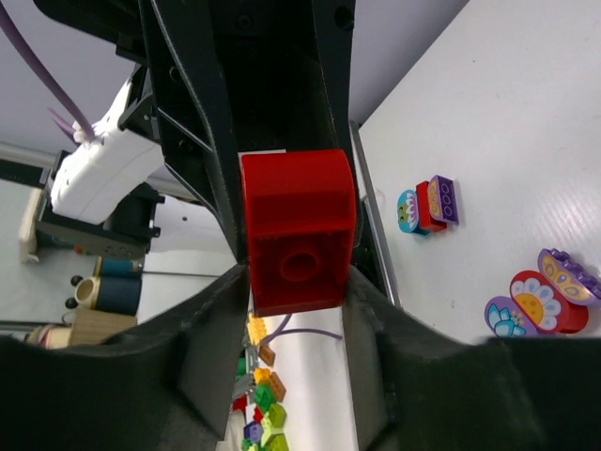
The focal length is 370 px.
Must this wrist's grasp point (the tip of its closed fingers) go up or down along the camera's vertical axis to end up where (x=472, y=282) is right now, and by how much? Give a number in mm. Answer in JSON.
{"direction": "down", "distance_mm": 52}

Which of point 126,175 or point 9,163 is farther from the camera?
point 9,163

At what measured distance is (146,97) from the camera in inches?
9.95

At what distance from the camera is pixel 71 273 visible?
94.96 inches

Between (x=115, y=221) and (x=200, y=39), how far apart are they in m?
0.37

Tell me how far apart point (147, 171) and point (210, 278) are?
2328 mm

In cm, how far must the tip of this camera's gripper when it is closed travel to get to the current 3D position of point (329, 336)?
57.8

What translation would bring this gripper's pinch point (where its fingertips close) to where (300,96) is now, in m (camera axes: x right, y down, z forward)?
(0.002, -0.072, 0.006)

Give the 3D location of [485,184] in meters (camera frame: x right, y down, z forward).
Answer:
(0.220, -0.049, 0.453)

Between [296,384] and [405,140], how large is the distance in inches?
20.96

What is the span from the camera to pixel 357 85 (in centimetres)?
68.8

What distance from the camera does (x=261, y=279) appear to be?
0.12 m

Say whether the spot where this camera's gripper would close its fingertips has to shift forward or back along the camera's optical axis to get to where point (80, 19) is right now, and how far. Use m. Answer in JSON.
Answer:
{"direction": "forward", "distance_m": 0.057}

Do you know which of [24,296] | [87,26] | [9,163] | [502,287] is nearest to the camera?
[87,26]

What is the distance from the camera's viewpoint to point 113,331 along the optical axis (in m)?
2.10

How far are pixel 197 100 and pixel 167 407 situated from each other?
8.7 cm

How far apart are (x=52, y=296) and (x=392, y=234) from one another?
2.48 meters

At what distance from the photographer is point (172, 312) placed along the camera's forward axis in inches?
3.61

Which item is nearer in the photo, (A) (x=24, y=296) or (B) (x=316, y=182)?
(B) (x=316, y=182)

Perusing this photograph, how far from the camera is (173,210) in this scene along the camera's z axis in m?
0.47

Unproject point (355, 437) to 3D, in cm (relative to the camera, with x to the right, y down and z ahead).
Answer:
(1.1, 4.8, 8.2)

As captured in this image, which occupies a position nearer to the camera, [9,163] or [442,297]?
[442,297]

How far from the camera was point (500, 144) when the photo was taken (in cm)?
44.5

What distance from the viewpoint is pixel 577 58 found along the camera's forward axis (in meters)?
0.38

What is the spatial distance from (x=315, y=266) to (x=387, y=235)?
498mm

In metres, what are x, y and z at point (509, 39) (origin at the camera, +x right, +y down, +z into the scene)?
(0.255, -0.232, 0.459)

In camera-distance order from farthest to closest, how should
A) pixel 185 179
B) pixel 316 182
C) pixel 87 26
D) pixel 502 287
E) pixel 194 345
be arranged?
pixel 502 287
pixel 87 26
pixel 185 179
pixel 316 182
pixel 194 345
